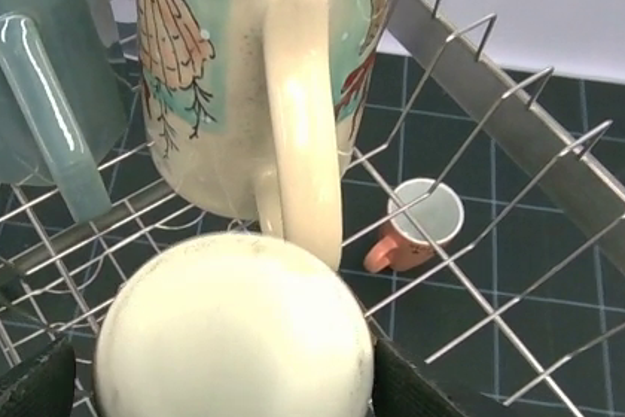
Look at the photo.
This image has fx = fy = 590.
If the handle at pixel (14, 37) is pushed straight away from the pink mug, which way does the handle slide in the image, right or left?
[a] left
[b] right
a
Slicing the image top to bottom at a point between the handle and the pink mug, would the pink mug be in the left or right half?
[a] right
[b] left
a
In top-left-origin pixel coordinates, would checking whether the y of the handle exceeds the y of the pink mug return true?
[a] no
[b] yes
a
